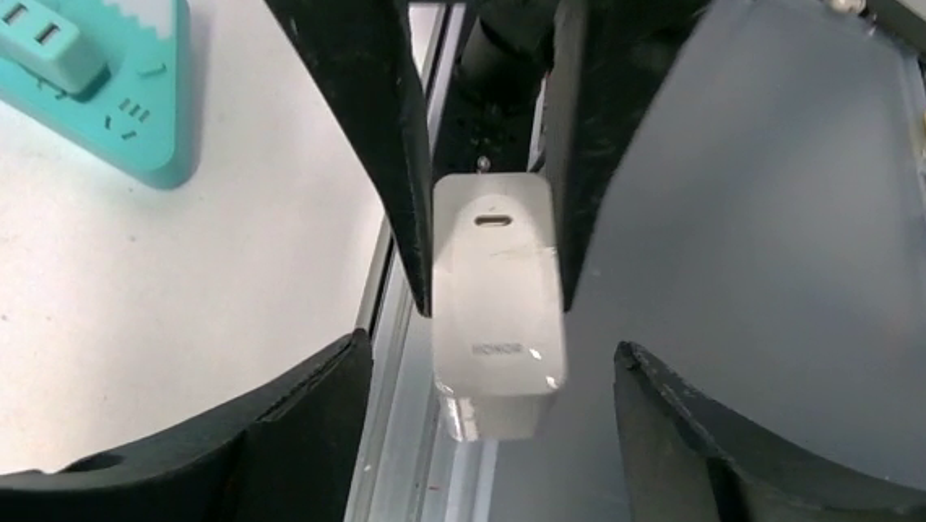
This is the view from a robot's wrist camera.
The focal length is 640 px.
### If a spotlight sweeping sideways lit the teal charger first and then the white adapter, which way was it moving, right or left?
Right

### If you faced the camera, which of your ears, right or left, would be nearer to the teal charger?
Right

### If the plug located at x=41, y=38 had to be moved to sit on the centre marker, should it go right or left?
Right

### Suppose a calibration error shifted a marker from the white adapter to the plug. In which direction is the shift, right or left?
Left

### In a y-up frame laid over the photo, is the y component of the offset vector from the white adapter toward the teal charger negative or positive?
Positive

